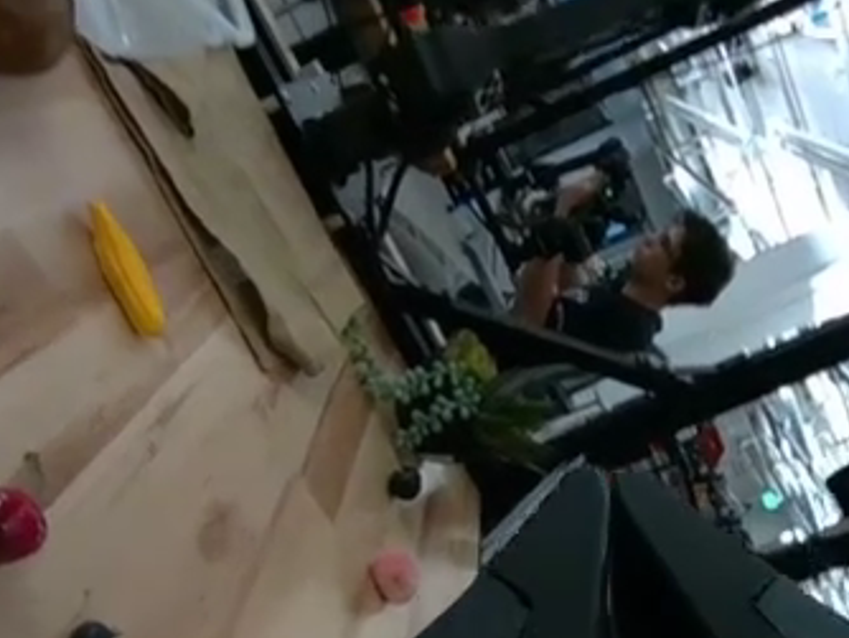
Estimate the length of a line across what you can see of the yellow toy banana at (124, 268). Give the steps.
Physical size ≈ 6.7 cm
Edges: (92, 203), (158, 335)
Size in the image = √((158 - 92)² + (335 - 203)²) = 148 px
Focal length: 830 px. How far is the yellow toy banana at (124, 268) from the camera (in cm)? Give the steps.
Distance = focal length × physical size / size in the image = 830 × 6.7 / 148 = 37.6 cm
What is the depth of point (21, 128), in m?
0.357
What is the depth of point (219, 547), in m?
0.374
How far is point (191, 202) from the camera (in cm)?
47.3
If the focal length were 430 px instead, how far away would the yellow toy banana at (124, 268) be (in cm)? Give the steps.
Distance = focal length × physical size / size in the image = 430 × 6.7 / 148 = 19.5 cm
